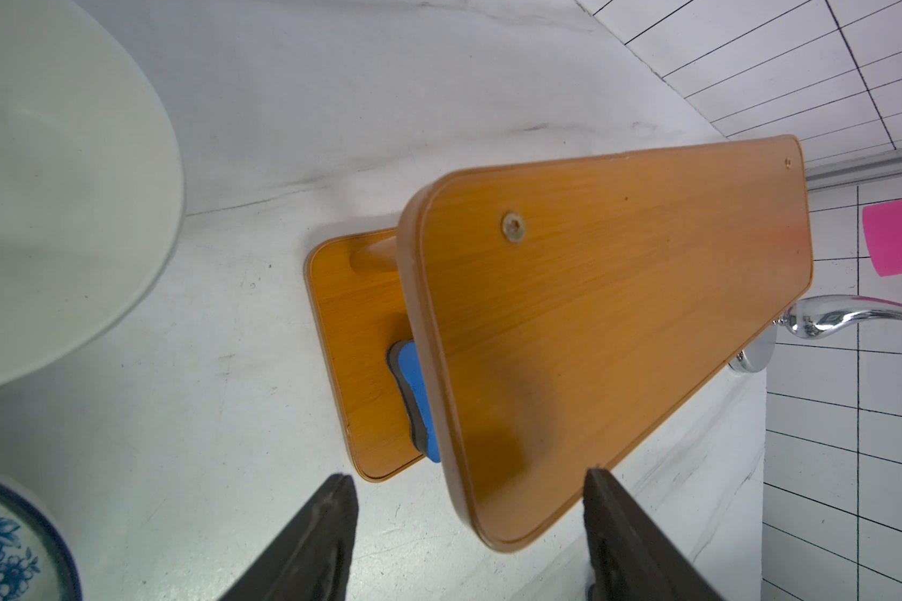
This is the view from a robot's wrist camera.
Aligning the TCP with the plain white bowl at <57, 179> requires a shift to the left.
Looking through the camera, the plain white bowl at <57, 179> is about 146 millimetres away.
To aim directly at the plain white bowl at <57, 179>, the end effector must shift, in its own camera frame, up.
